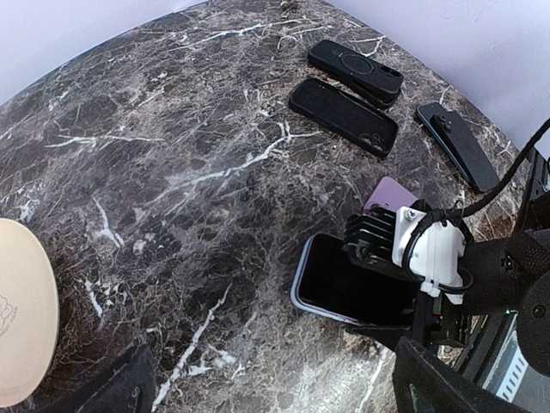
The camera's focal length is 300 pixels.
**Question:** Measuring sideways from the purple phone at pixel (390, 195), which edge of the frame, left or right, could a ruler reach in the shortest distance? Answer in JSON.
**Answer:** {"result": "right"}

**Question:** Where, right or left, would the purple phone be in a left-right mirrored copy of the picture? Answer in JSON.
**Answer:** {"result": "left"}

